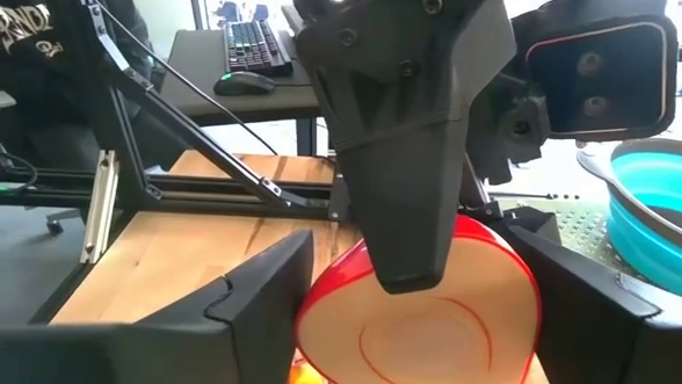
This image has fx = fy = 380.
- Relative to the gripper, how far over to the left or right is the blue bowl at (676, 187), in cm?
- right by 31 cm
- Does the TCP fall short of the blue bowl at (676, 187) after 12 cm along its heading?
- yes
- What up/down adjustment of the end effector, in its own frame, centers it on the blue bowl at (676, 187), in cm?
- down by 10 cm
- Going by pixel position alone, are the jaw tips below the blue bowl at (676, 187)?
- yes
